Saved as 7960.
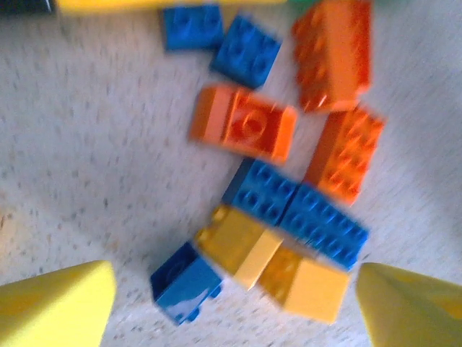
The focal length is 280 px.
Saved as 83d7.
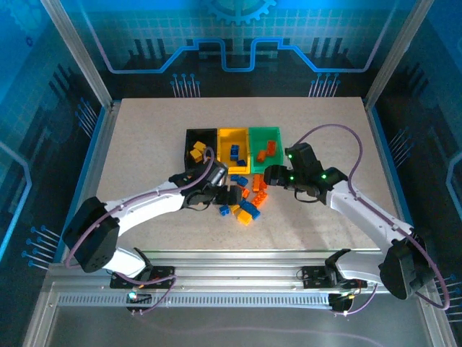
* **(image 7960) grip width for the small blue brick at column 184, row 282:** 3.1 cm
